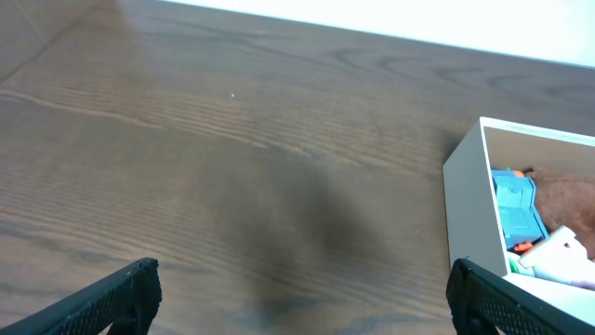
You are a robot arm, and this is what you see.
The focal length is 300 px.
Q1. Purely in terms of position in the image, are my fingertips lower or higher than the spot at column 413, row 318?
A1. In the image, the fingertips appear higher than the spot at column 413, row 318.

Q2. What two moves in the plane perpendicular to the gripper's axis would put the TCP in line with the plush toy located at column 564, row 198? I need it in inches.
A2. The gripper should go 11.3 in right and 3.9 in down.

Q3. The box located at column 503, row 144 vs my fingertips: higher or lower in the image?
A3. In the image, the box located at column 503, row 144 appears higher than the fingertips.

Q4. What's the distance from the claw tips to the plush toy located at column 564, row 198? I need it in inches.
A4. Approximately 14.4 in.

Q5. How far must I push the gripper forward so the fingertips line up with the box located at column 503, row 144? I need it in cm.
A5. That'd be 27.1 cm.

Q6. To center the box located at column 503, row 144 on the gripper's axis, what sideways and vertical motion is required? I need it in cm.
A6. To line the gripper up with the box located at column 503, row 144 in its own frame, it should move 24.9 cm right and 6.3 cm down.

